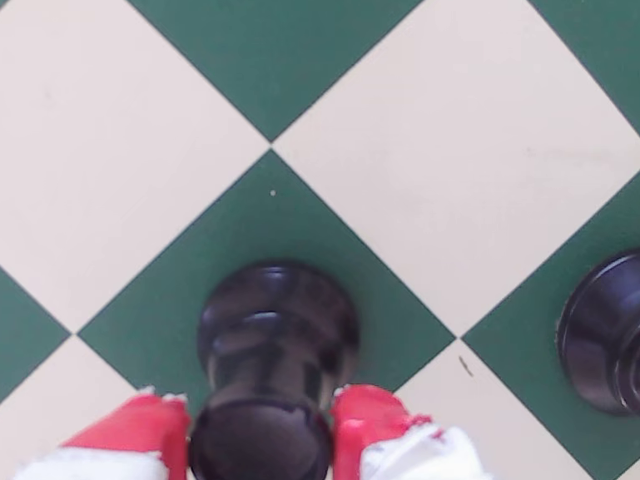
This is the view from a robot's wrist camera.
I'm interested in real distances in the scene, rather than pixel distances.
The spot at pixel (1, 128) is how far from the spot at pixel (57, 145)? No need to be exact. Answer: 8 mm
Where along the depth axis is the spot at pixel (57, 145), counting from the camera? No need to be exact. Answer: 130 mm
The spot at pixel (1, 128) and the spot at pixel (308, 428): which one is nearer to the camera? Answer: the spot at pixel (308, 428)
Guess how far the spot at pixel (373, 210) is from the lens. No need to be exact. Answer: 135 mm
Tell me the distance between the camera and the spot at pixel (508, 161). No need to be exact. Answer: 134 mm
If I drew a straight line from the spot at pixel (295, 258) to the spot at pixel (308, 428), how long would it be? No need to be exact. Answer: 34 mm
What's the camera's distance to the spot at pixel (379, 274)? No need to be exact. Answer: 137 mm
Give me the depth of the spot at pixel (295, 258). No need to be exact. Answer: 136 mm
